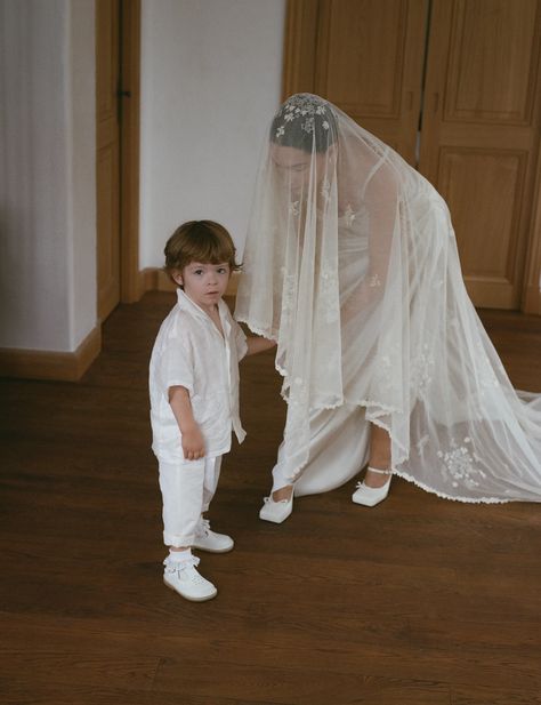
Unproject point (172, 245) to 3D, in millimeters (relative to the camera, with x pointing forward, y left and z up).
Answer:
(2646, 252, 278)

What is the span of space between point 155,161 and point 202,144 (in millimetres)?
281

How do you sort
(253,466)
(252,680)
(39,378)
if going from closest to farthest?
(252,680) < (253,466) < (39,378)

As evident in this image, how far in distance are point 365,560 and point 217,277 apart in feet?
3.16

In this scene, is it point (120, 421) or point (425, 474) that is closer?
point (425, 474)

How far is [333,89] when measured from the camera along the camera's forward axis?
18.3ft

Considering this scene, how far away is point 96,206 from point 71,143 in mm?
708

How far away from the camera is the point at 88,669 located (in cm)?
243

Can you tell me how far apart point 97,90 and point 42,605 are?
293 centimetres

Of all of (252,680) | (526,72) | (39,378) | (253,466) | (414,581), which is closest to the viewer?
(252,680)

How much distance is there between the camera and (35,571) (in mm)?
2852

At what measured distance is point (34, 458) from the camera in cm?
360

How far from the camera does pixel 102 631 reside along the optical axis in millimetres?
2578

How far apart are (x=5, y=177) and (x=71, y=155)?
29 cm

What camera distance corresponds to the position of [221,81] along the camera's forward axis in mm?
5547

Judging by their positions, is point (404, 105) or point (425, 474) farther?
point (404, 105)

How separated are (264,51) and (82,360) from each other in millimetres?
2102

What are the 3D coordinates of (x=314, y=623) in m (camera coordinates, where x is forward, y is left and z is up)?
(2.66, -0.11, -0.70)

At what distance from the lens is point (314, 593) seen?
2.81 meters

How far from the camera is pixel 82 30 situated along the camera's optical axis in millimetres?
4117

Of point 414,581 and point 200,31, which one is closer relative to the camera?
point 414,581

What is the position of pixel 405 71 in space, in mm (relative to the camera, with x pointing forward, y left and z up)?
(5516, -729, 1514)

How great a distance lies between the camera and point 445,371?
3.32m
